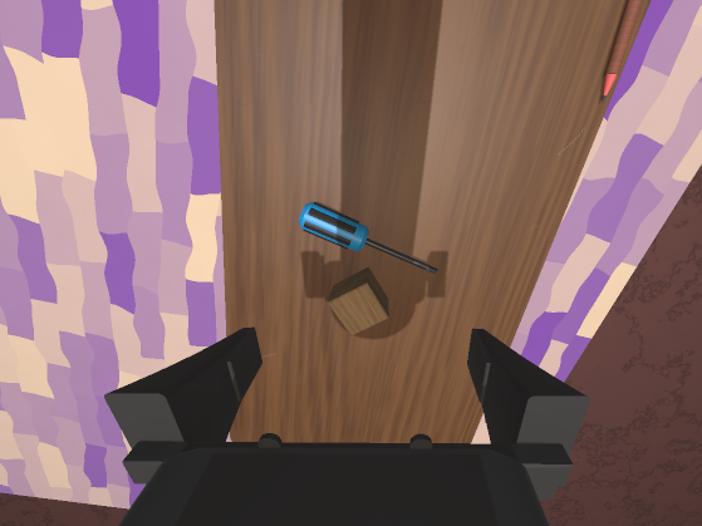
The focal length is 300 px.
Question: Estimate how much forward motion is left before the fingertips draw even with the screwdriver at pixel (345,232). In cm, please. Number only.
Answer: 12.0

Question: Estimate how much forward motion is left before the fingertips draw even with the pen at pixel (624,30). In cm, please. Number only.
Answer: 14.3

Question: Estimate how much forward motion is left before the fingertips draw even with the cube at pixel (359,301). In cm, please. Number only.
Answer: 10.6

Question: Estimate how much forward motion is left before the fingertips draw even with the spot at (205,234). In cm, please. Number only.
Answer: 14.1

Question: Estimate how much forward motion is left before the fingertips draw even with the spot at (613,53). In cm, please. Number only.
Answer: 14.4

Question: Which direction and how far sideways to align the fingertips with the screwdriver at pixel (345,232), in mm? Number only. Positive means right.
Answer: -23

